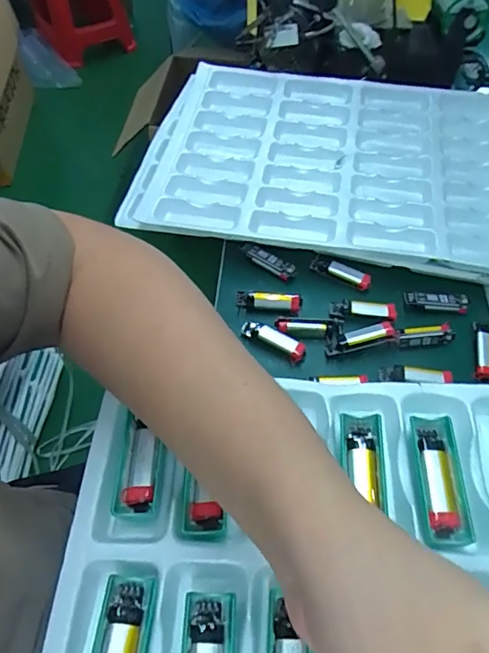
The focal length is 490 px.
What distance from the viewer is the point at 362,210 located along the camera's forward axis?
1.836 feet

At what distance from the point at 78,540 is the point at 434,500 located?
0.717 feet

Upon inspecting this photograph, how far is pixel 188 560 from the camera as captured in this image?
0.297 meters

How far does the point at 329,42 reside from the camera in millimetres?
707

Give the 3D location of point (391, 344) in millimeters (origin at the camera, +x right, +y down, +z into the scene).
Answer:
(147, 17, 483)

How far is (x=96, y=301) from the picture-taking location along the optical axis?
28.9 cm

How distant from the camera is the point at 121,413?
0.343 meters

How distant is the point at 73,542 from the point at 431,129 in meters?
0.624

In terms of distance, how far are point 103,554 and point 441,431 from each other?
0.229 metres

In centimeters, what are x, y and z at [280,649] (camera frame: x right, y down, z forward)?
(2.0, 17.3, 27.3)

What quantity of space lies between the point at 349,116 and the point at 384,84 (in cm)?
8.6

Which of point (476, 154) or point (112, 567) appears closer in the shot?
point (112, 567)

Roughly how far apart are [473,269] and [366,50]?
39.7cm

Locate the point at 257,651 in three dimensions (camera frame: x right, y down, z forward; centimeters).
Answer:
(0.7, 17.3, 27.3)

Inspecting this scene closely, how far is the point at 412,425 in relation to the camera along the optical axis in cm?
33.8

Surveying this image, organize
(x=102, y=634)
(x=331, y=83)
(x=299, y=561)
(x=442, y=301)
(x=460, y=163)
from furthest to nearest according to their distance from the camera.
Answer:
(x=331, y=83)
(x=460, y=163)
(x=442, y=301)
(x=102, y=634)
(x=299, y=561)

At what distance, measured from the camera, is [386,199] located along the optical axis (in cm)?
56.6

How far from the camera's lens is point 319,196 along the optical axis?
574mm

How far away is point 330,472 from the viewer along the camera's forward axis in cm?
20.4

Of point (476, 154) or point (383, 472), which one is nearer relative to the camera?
point (383, 472)

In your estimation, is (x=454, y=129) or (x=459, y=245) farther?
(x=454, y=129)

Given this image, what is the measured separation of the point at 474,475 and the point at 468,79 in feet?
2.410

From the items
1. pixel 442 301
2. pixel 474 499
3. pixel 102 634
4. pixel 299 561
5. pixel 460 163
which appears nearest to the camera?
pixel 299 561
